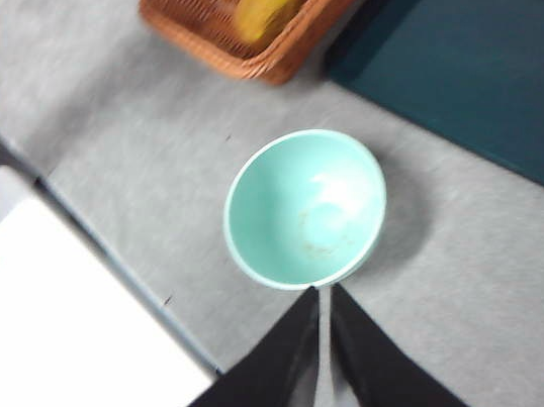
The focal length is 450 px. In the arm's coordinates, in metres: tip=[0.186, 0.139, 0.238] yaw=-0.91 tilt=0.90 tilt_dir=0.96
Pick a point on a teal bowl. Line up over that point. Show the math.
Teal bowl: pixel (306, 206)
Spot straight below the gripper: (432, 374)
Error right in the picture ≈ -0.085 m
Error up in the picture ≈ 0.128 m
Picture right, in the arm's axes = (cos(yaw), sin(yaw)) = (cos(-0.91), sin(-0.91)) = (0.614, -0.790)
Picture up, in the arm's axes = (-sin(yaw), cos(yaw)) = (0.790, 0.614)
Move = error right × picture right + error up × picture up = -0.085 × (0.614, -0.790) + 0.128 × (0.790, 0.614) = (0.049, 0.146) m
Goal = tip + move = (0.186, 0.139) + (0.049, 0.146) = (0.235, 0.285) m
Length of the move = √(0.049² + 0.146²) = 0.154 m
Lined up before the move (within 0.02 m)? 0.154 ≥ 0.02, so no
